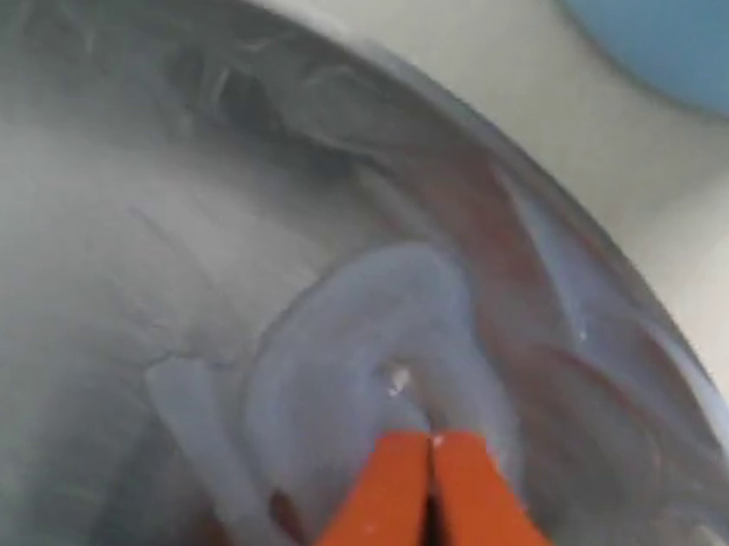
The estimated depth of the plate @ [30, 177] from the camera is 114 millimetres.
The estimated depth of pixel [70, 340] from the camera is 114 millimetres.
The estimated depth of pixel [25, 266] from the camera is 114 millimetres.
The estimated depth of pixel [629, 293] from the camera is 126 millimetres.
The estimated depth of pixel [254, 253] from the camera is 119 millimetres.
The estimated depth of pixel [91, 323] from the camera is 115 millimetres.
